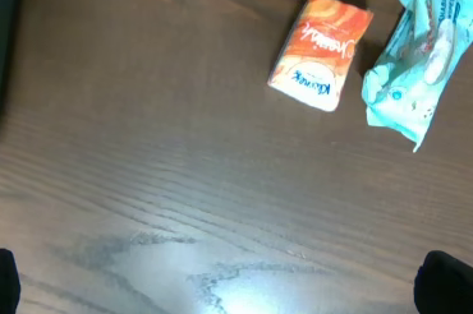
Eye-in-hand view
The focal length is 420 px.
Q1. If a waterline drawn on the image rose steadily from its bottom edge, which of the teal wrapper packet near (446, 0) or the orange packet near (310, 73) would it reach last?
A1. the teal wrapper packet

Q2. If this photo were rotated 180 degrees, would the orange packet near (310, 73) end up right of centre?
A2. no

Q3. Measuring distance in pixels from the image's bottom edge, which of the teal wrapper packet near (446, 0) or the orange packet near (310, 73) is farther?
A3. the teal wrapper packet

